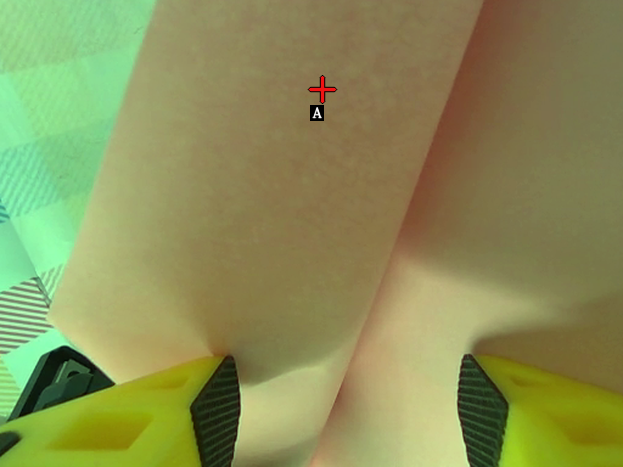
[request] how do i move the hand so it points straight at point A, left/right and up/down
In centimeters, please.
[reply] For a straight-on approach to point A, shift the end effector 0.4 centimeters left and 5.5 centimeters up.
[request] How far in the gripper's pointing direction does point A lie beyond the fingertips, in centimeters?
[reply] In the pointing direction, the distance still to close between the jaws and point A is 0.8 centimeters.
